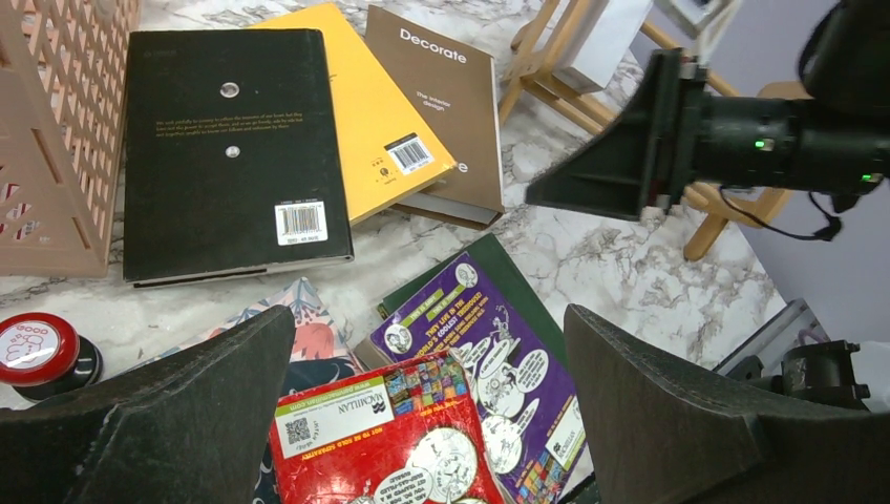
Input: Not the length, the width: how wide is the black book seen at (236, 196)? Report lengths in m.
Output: 0.151 m.
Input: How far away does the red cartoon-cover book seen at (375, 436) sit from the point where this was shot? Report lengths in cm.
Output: 27.6 cm.
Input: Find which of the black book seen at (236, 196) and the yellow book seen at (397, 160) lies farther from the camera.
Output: The yellow book.
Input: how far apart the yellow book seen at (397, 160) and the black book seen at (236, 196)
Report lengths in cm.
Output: 13.1 cm.
